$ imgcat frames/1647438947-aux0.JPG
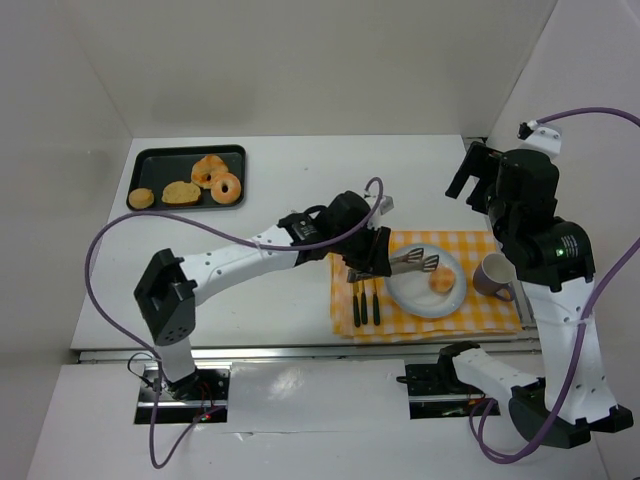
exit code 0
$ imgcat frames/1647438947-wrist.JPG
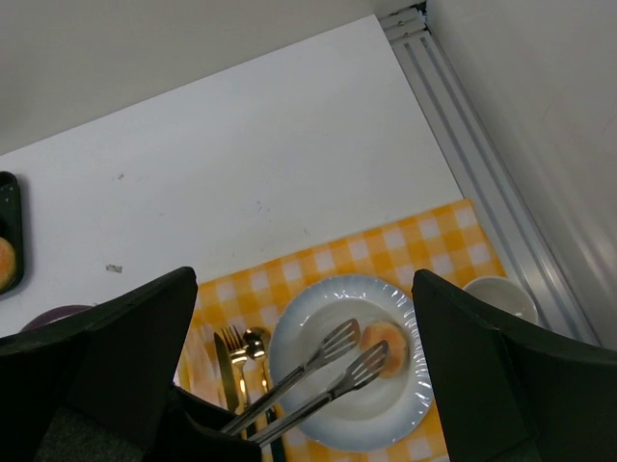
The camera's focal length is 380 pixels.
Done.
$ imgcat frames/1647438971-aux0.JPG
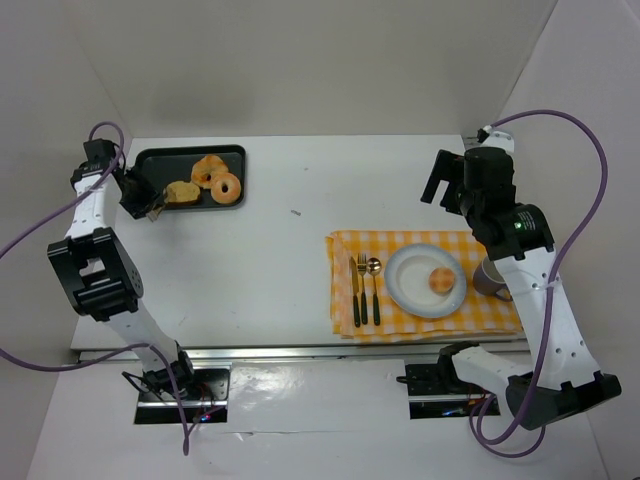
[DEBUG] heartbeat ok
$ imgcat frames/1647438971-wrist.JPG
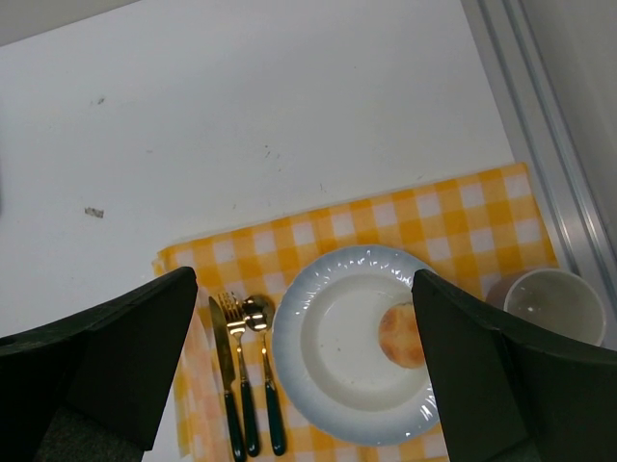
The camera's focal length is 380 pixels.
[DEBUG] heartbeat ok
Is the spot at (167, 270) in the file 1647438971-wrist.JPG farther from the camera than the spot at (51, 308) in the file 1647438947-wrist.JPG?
No.
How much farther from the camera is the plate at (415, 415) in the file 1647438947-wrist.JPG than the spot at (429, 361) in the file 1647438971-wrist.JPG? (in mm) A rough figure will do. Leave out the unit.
304
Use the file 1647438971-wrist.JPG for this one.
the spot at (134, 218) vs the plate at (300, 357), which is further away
spot at (134, 218)
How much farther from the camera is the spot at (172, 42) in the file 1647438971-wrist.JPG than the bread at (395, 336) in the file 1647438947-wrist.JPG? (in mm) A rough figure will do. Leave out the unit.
97
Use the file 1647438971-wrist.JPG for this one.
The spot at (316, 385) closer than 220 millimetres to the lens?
No.
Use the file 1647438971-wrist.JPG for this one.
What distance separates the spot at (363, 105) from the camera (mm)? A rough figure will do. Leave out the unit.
485
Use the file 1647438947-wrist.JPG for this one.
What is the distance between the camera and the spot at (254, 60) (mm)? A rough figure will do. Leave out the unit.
692
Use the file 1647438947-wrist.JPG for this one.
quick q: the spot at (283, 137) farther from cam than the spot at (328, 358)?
Yes.
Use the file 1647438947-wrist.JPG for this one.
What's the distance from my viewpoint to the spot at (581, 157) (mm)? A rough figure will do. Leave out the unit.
417
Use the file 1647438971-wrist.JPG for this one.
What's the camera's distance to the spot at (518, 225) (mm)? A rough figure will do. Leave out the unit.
423
